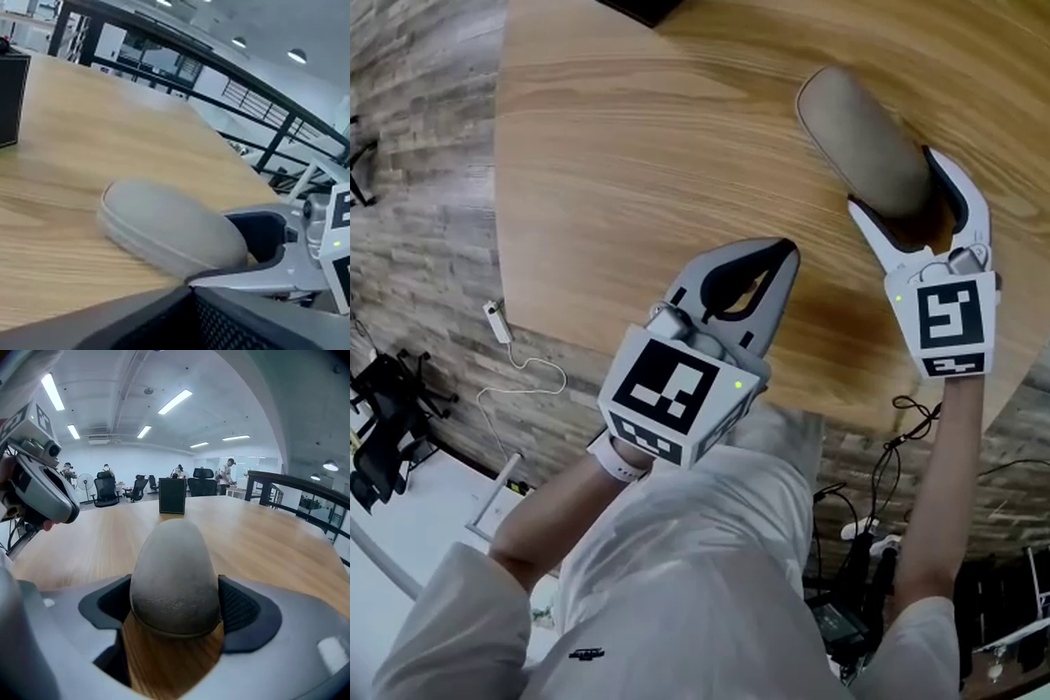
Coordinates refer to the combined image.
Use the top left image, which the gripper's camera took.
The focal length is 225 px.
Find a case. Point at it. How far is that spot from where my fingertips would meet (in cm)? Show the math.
Where the fingertips would meet: at (214, 277), depth ~ 11.0 cm
Case: at (169, 224), depth ~ 20.4 cm
Ahead = object depth - fingertip depth = 20.4 - 11.0 = 9.4 cm
Right of the fingertips ~ -3.5 cm
Down from the fingertips ~ -0.6 cm
Distance = sqrt(ahead**2 + right**2 + down**2) = sqrt(9.4**2 + (-3.5)**2 + (-0.6)**2) = 10.0 cm
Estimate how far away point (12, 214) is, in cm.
17.8
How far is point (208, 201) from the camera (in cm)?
36.9
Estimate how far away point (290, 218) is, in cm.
22.7
